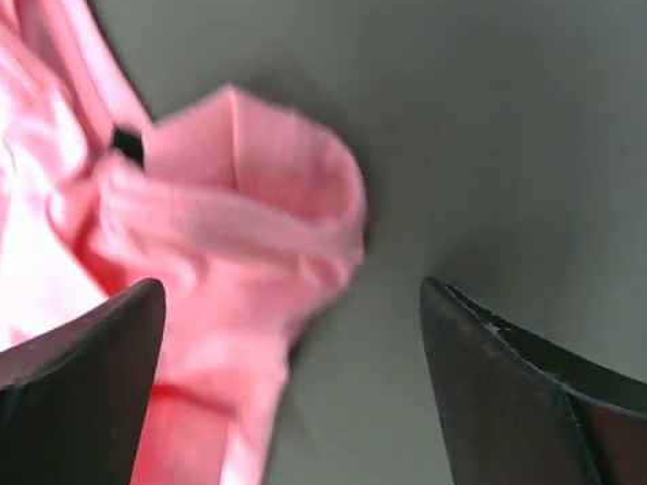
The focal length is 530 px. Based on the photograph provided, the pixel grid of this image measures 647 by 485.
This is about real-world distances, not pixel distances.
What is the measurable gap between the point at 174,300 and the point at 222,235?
0.030 metres

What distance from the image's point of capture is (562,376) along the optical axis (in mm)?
83

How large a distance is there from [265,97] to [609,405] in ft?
0.396

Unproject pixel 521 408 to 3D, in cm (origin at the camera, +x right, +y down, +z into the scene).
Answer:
(3.1, 2.6, 8.5)

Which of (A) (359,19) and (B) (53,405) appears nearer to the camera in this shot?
(B) (53,405)

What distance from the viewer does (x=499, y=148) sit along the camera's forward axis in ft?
0.435

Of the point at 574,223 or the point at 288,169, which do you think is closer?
the point at 574,223

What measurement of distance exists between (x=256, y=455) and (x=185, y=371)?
0.039m

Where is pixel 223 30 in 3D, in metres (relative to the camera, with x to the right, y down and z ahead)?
(-0.030, -0.064, 0.156)

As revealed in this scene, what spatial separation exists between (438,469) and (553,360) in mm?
89

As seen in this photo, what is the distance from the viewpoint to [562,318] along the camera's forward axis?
0.137m

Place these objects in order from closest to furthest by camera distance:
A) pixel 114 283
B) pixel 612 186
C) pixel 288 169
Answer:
1. pixel 612 186
2. pixel 288 169
3. pixel 114 283

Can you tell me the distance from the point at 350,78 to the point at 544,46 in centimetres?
4.9

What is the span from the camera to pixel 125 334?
0.113 meters

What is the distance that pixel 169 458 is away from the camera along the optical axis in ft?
0.587

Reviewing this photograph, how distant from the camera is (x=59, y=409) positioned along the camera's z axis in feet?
0.271

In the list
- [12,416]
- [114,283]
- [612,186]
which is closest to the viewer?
[12,416]

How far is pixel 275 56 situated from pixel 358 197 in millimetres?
48

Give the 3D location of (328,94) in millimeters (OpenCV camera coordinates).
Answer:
(1, -42, 147)

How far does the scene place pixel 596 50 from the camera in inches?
4.67

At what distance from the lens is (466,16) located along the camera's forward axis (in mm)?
127

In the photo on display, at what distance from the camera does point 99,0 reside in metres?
0.172
